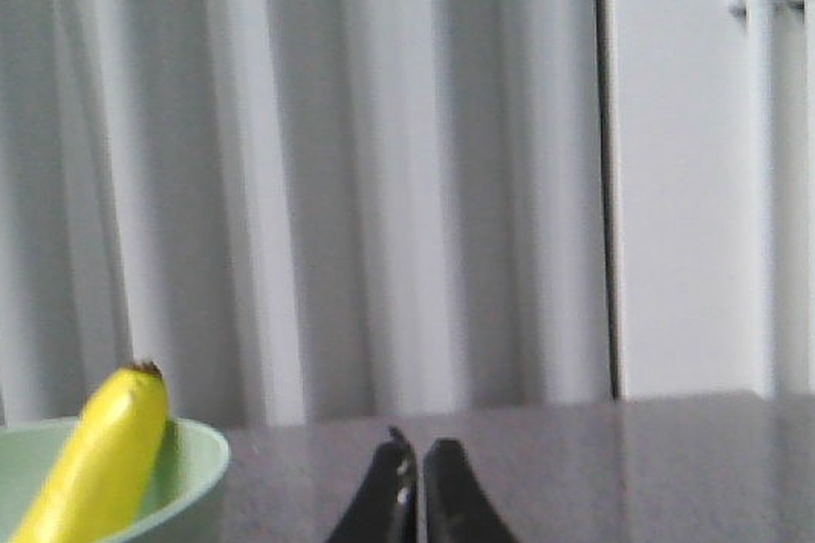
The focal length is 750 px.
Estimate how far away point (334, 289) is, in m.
0.699
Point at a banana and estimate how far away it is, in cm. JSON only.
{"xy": [95, 485], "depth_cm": 34.0}
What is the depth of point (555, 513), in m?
0.458
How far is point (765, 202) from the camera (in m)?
0.644
